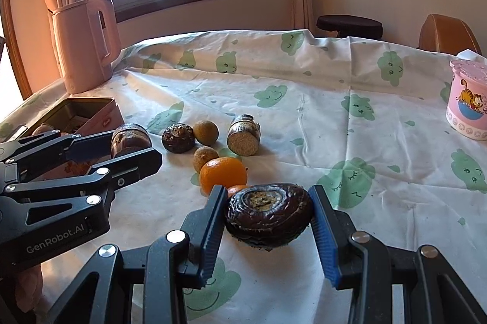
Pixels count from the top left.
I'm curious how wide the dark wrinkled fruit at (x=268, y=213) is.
Roughly 0.038 m
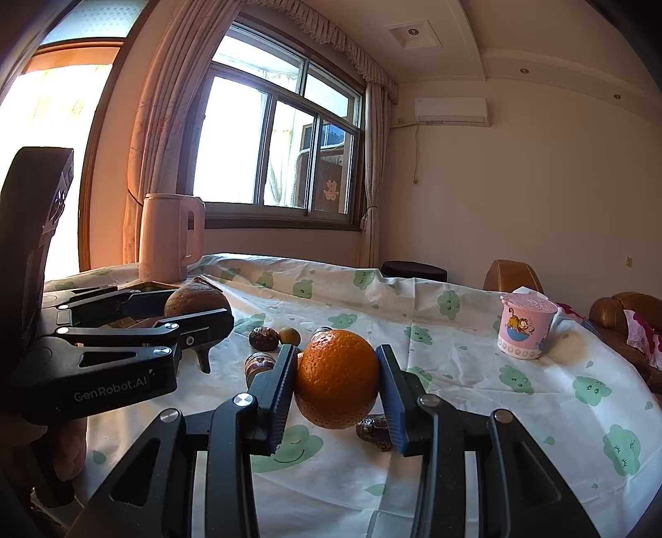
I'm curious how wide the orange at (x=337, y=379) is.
Roughly 0.034 m
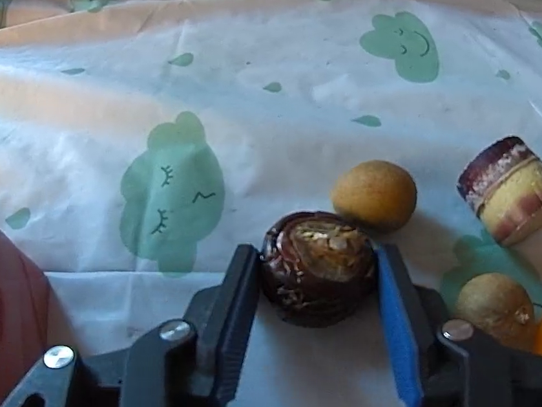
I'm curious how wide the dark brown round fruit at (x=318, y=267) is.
Roughly 0.033 m
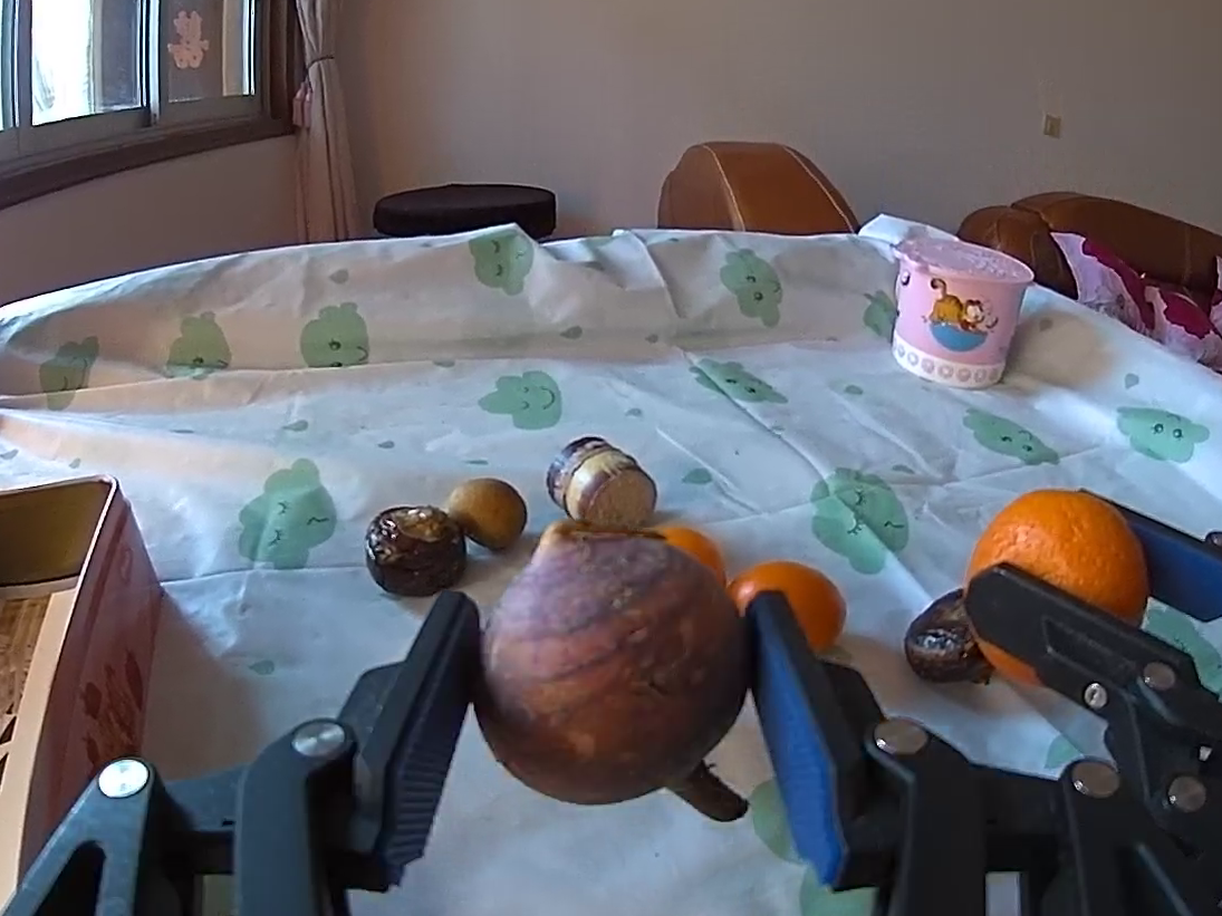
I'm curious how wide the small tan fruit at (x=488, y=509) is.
Roughly 0.029 m
